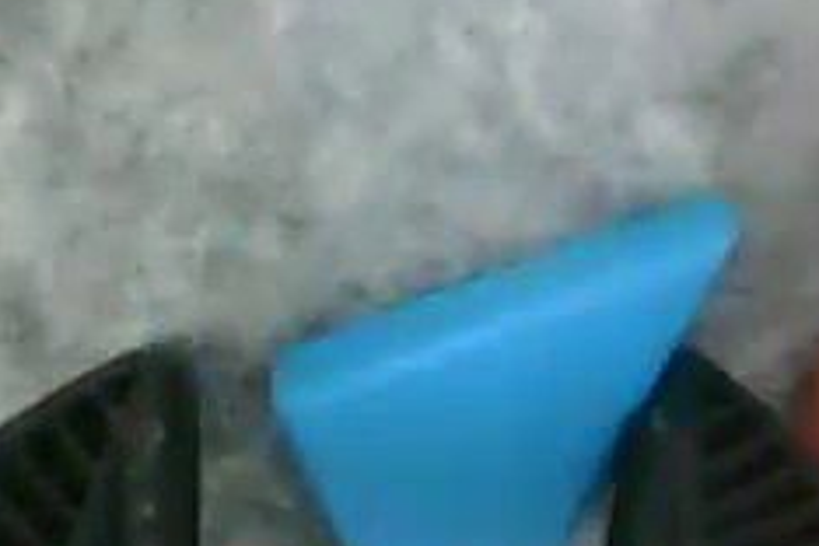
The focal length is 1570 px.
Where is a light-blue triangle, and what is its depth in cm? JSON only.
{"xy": [453, 425], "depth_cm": 10.9}
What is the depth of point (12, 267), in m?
0.11
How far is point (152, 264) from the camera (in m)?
0.11
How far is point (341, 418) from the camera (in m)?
0.11
